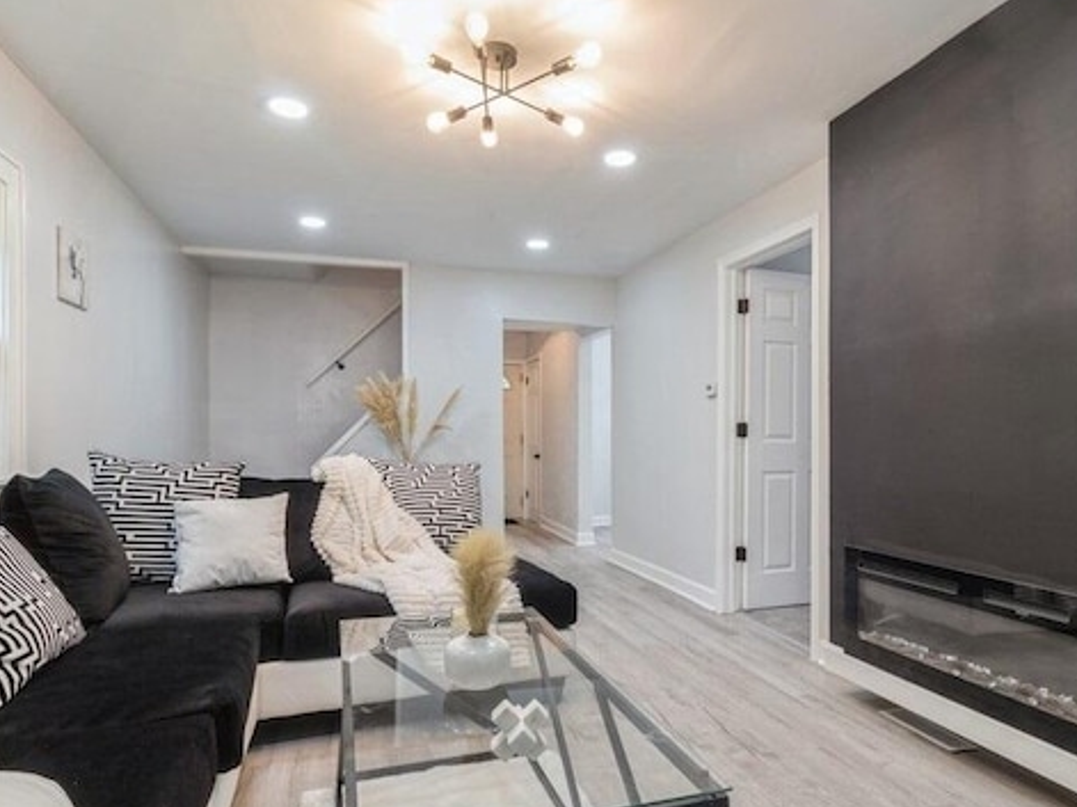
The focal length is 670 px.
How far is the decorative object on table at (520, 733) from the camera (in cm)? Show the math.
Edge pixels: (491, 723), (551, 723)
Actual span ≈ 14.6 cm
Apparent span = 551 - 491 = 60 px
Depth = focal length × actual span / apparent span = 670 × 14.6 / 60 = 163.0 cm
